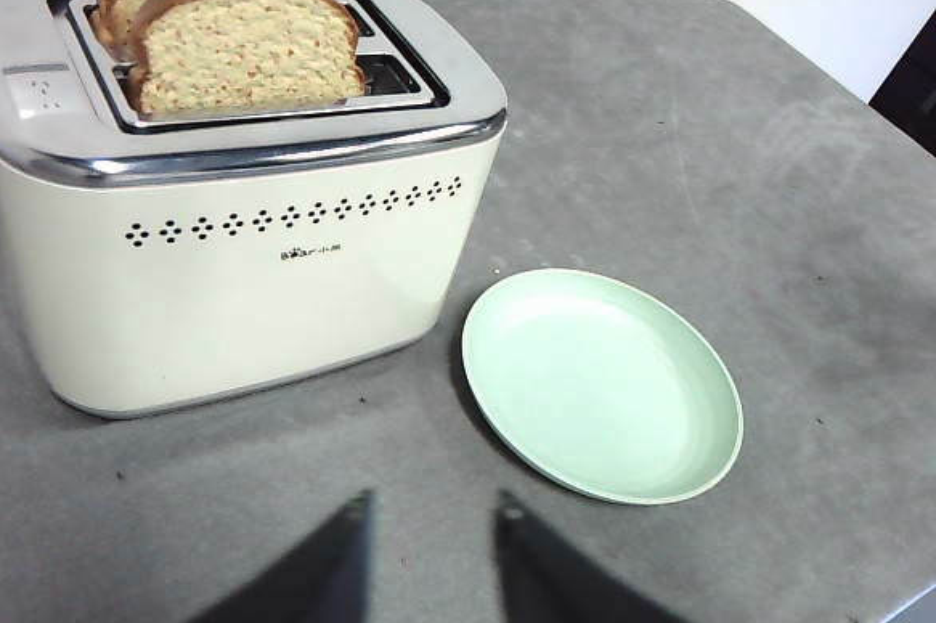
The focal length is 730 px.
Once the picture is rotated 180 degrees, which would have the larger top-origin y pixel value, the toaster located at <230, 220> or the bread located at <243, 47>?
The bread.

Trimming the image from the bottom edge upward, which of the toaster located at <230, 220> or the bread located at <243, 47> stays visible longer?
The bread.

